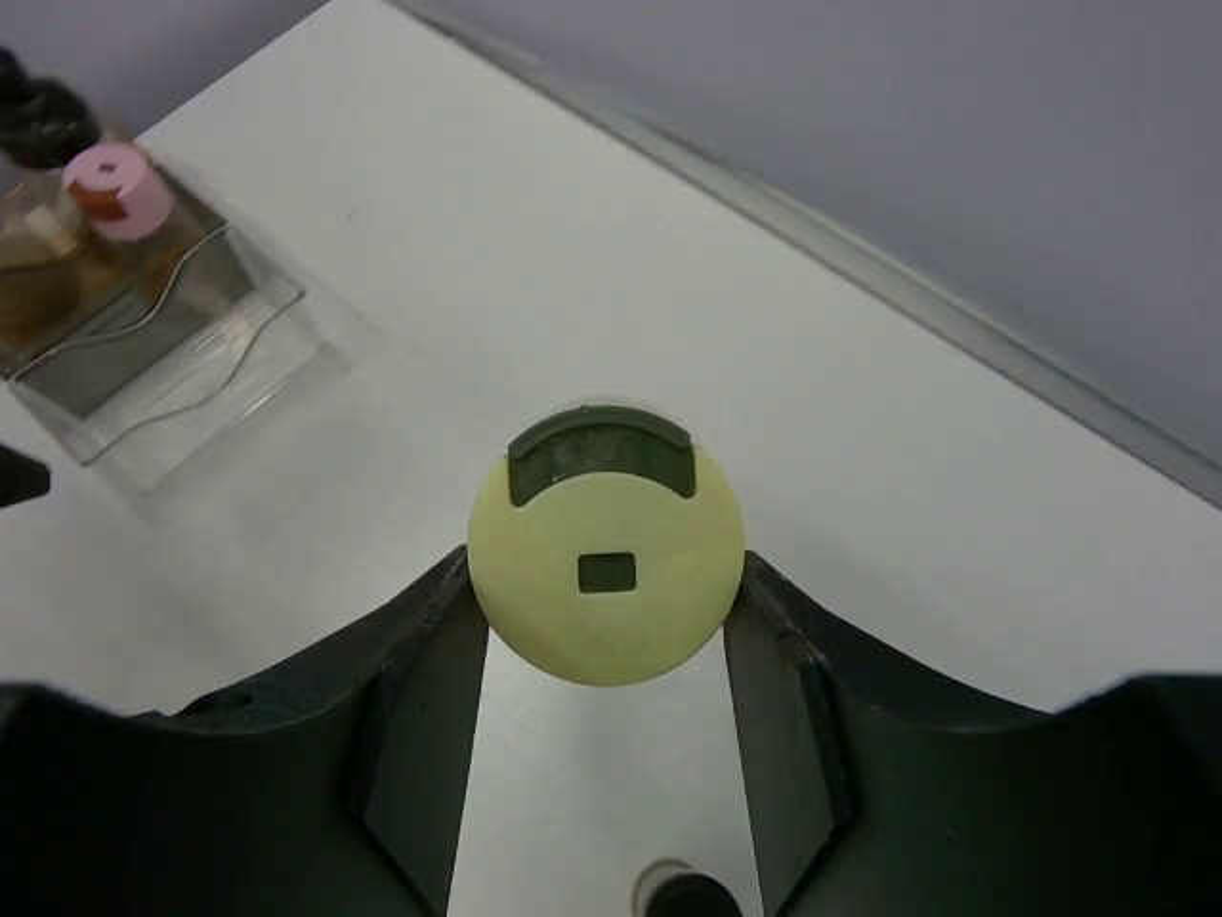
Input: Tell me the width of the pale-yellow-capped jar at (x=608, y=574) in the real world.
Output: 48 mm
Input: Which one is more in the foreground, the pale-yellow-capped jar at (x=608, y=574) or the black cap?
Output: The pale-yellow-capped jar
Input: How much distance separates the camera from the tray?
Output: 505 mm
